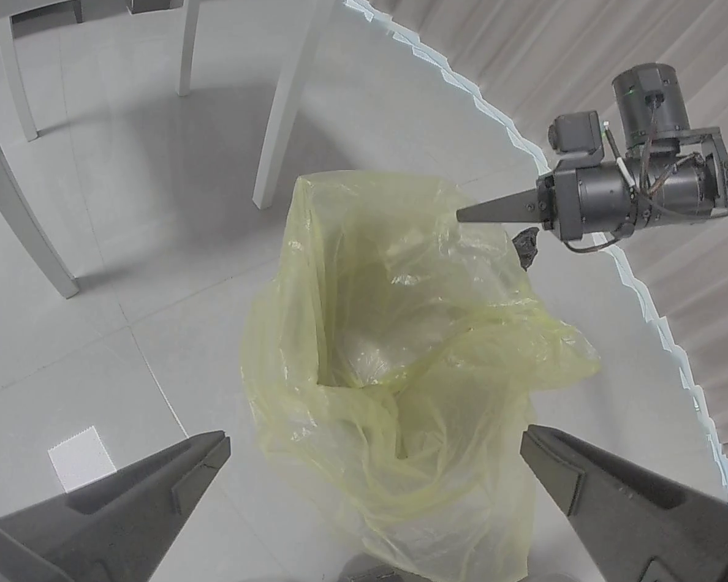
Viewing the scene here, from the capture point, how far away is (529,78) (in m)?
1.072

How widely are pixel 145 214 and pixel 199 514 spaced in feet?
1.428

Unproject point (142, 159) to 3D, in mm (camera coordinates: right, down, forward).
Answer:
(-398, -232, 471)

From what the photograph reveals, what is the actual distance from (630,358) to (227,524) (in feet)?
3.831

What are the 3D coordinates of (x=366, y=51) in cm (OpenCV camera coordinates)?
(1.0, -93.8, 105.6)

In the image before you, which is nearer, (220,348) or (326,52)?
(220,348)

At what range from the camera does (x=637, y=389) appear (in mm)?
790

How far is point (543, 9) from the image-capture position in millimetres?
875

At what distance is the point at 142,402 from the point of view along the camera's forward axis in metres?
0.332

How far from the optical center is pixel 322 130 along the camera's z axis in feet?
2.281

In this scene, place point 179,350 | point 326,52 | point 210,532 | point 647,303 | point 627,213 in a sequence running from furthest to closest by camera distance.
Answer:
point 647,303 > point 326,52 > point 179,350 > point 210,532 > point 627,213

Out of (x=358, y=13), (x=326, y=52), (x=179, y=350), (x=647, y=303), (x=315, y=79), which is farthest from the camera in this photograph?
(x=358, y=13)

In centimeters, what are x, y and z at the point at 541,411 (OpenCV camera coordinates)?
(36.9, 25.5, 58.9)

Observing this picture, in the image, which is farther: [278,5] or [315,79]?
[278,5]

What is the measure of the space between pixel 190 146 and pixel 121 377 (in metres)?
0.432

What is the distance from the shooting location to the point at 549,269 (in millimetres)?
827

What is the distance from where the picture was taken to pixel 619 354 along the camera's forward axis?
819 mm

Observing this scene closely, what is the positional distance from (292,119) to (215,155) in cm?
23.9

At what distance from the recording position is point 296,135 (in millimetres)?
658

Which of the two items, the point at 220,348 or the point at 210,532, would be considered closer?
the point at 210,532

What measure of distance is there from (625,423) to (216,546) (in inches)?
38.89

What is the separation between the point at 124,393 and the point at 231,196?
1.158 feet

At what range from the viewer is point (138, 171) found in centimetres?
45.8
